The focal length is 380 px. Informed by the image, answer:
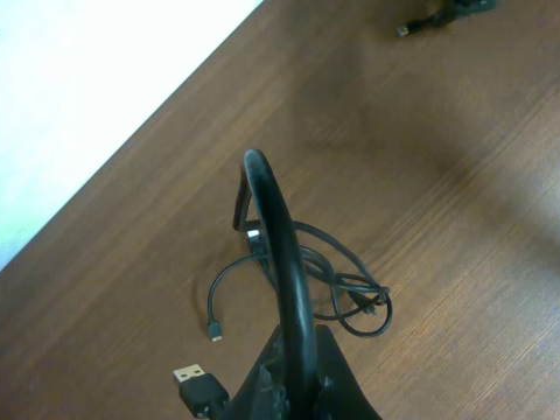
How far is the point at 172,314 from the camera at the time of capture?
52.4 cm

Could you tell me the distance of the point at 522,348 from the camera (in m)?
0.410

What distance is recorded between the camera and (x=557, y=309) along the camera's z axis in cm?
40.9

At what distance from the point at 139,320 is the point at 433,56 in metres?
0.544

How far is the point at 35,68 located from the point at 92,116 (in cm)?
10.1

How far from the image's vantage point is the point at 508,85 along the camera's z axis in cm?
47.4

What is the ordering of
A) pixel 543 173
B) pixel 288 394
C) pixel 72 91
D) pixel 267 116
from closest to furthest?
pixel 288 394 → pixel 543 173 → pixel 72 91 → pixel 267 116

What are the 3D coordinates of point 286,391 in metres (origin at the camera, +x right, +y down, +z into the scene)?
(0.001, 0.031, 0.064)

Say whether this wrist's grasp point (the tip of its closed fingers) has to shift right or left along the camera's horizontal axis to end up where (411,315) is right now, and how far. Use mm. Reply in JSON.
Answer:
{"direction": "right", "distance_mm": 153}

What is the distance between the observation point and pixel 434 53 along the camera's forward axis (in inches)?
20.02

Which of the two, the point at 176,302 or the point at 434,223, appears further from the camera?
the point at 176,302

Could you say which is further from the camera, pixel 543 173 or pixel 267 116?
pixel 267 116

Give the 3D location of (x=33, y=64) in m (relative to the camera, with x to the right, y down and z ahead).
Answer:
(-0.265, -0.157, 0.427)

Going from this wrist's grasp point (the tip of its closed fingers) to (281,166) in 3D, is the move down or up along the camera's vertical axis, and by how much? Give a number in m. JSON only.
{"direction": "up", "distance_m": 0.094}

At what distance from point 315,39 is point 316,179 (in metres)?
0.216

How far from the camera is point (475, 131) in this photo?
0.473 m

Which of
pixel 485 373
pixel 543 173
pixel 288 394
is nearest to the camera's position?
pixel 288 394

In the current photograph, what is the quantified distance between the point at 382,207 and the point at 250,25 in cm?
35.0

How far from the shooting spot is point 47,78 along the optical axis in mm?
448

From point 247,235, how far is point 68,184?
11.15 inches

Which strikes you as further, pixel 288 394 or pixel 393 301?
pixel 393 301

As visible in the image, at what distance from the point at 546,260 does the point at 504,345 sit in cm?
11.2

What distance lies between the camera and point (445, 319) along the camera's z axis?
1.434ft

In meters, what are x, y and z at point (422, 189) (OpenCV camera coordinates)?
(0.184, -0.026, 0.474)

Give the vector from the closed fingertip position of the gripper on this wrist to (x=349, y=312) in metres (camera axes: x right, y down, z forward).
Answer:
(0.080, 0.093, 0.371)

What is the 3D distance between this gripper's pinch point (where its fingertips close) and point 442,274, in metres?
0.404

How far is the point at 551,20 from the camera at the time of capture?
477 mm
